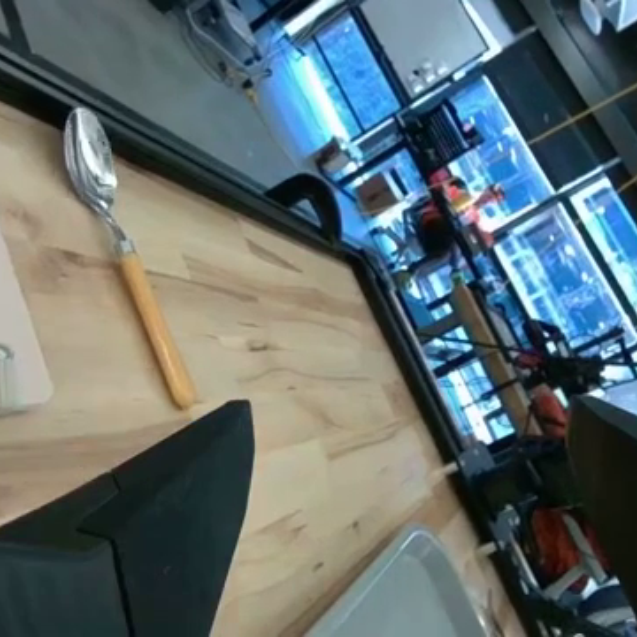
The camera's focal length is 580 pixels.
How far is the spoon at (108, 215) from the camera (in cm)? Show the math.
Physical span ~ 18.1 cm
Opposite edges: (72, 111), (172, 399)
Span in pixels = sqrt((172 - 72)**2 + (399 - 111)**2) = 305 px
Depth = focal length * physical span / span in pixels = 580 * 18.1 / 305 = 34.4 cm
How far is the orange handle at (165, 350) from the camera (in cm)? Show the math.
Physical span ~ 9.7 cm
Opposite edges: (125, 256), (189, 406)
Span in pixels = sqrt((189 - 125)**2 + (406 - 256)**2) = 163 px
Depth = focal length * physical span / span in pixels = 580 * 9.7 / 163 = 34.5 cm
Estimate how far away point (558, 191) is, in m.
4.274
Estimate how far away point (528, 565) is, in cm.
76.4
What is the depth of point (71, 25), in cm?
230.3
